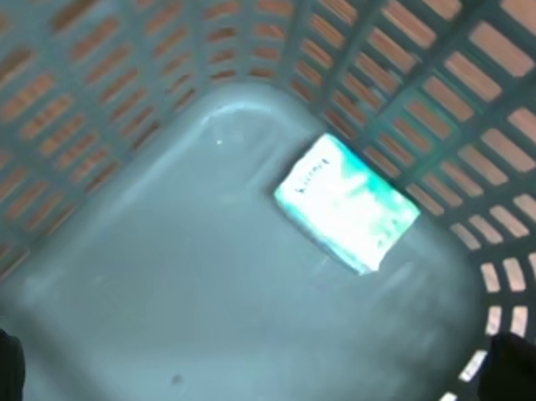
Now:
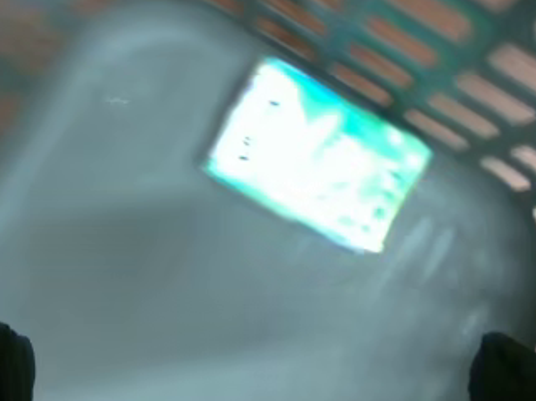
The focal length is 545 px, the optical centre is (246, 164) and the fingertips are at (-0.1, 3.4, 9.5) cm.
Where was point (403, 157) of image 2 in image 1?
[401, 211]
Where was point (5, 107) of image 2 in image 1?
[148, 134]
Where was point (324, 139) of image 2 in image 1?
[353, 189]
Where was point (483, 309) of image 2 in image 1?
[438, 332]
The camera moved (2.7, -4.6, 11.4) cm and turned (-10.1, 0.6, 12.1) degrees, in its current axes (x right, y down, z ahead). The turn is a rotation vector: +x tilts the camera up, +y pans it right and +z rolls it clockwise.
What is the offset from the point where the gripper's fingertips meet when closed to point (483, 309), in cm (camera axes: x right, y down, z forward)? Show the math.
In image 1: (438, 332)
Lens distortion: small
Corrected for the turn = (438, 332) rotated by (10.1, -0.6, -12.1) degrees = (446, 190)
Parallax in y = 190 - 309 = -119 px
Pixels from centre = 190 - 164 = 26 px
Depth = (focal length * move down - pixels from centre * move ahead) / parallax = (545 * (-4.6) - 26 * 11.4) / (-119) = (-2507 - 296.4) / (-119) = -2803.4 / (-119) = 23.6 cm
Right of the camera ~ 10.4 cm
Down from the camera ~ 6.4 cm
Offset = (right, down, depth) - fingertips = (10.4, 6.4, 23.6) - (-0.1, 3.4, 9.5) = (10.5, 3.0, 14.1) cm
Would closing now pinch that exact spot? no
